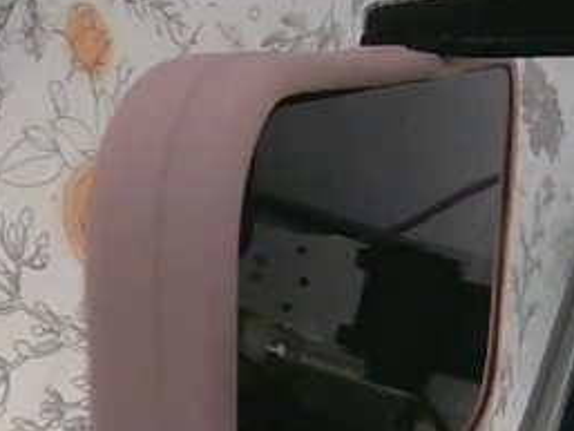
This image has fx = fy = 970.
(1) From this vantage point, how far off is pixel (30, 34), in inches? Number only.
Solution: 11.2
(2) If I'm looking through this camera, how far away is pixel (530, 356), in inches? Number only.
Solution: 21.0
(3) Could you estimate how far pixel (5, 161) is from the camera, in inches? Number only.
Solution: 10.6
(4) Distance between pixel (546, 110) and pixel (18, 213) please
(in inches) Number only.
Solution: 15.4
(5) Give the depth of pixel (546, 110) relative to the camera. (in inches) Number only.
Solution: 23.1
